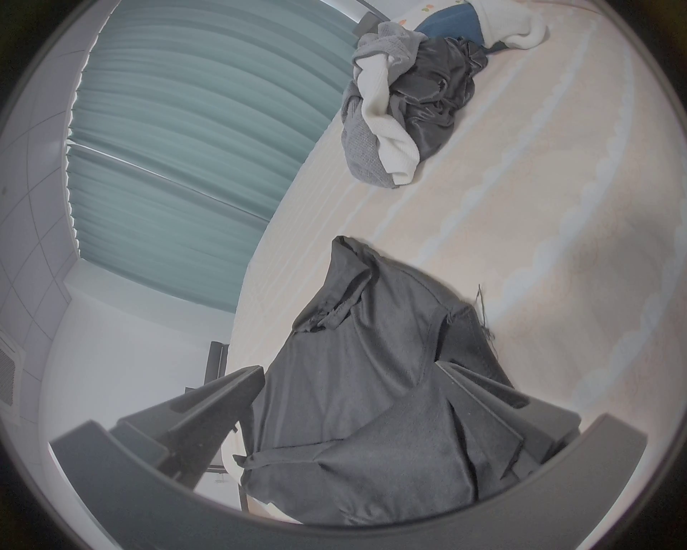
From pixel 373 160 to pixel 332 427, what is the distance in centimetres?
31.2

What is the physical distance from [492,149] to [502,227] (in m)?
0.09

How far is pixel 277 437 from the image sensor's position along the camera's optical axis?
0.25 m

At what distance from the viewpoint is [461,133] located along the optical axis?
157mm

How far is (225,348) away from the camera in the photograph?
6.680 feet

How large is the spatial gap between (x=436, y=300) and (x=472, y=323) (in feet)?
0.10

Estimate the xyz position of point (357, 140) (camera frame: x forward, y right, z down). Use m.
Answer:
(0.206, 0.018, -0.171)

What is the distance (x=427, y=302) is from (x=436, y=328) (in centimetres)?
2.1

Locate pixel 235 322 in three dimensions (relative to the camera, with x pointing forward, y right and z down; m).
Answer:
(1.125, -0.726, 0.315)

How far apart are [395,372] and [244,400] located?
4.57 inches

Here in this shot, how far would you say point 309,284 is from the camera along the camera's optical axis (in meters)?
0.34

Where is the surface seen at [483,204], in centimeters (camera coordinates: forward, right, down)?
(12.5, 11.6, -5.8)

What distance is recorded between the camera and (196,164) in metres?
1.08

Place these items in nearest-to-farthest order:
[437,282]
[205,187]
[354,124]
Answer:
[437,282] → [354,124] → [205,187]

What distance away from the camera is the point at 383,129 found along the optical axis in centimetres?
17.1

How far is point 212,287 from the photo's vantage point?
6.571ft

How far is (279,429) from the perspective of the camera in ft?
0.82

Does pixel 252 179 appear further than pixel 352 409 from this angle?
Yes

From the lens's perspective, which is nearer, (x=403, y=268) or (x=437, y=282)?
(x=437, y=282)

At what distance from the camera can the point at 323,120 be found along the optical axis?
43.78 inches

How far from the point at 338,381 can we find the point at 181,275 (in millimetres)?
2435

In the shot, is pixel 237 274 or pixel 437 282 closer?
pixel 437 282

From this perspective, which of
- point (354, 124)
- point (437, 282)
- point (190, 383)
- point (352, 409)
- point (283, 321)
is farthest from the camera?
point (190, 383)
